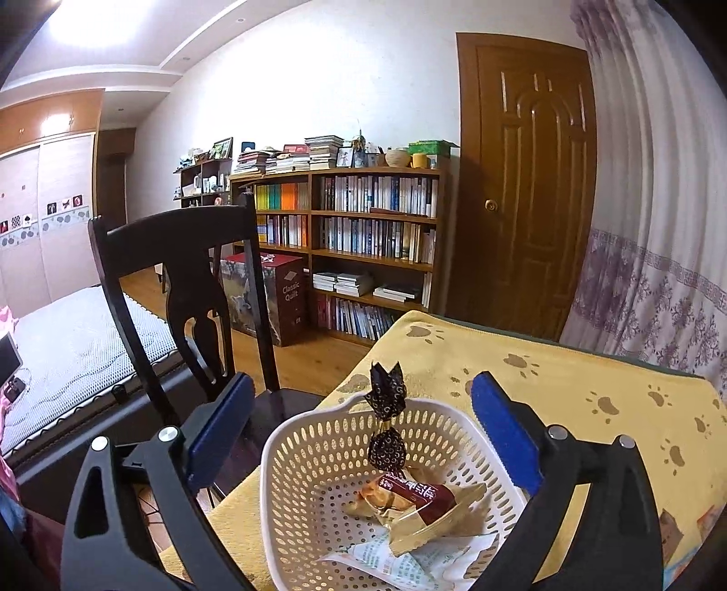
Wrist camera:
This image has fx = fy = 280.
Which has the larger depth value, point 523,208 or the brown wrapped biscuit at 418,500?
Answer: That would be point 523,208.
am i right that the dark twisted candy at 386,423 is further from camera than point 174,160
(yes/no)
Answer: No.
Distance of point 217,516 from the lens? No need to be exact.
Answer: 15 centimetres or so.
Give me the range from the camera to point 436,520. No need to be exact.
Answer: 13 centimetres from the camera.
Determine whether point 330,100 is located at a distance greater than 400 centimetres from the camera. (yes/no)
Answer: No.
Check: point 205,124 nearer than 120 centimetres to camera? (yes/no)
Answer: No.
